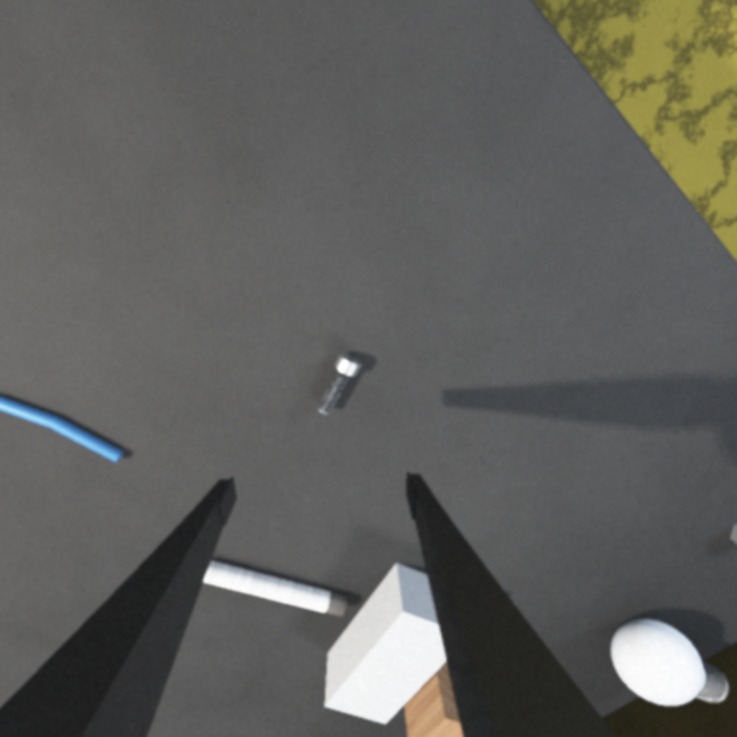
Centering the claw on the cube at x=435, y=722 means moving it 0.069 m right and 0.234 m down.
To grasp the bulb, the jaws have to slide right.
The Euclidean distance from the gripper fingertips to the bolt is 0.083 m.
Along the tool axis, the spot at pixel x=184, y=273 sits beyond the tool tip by 0.092 m.
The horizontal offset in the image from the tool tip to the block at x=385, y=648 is 0.032 m right.
